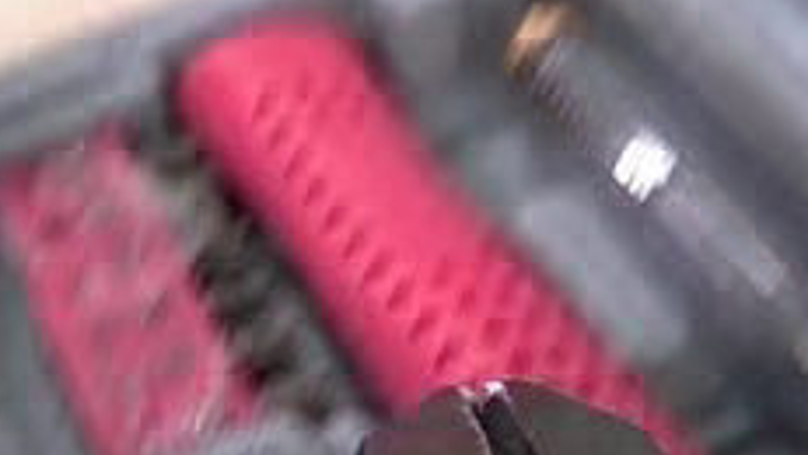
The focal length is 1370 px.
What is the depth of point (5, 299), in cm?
16.2
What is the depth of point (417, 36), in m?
0.168
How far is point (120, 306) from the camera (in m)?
0.147
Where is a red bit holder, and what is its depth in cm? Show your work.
Pixel: (148, 379)
Edges: (42, 332), (191, 270)
Span in the image = √((191 - 42)² + (332 - 270)²) = 161 px
Physical span ≈ 1.7 cm
Distance from the camera = focal length × physical span / span in the image = 1370 × 1.7 / 161 = 14.5 cm
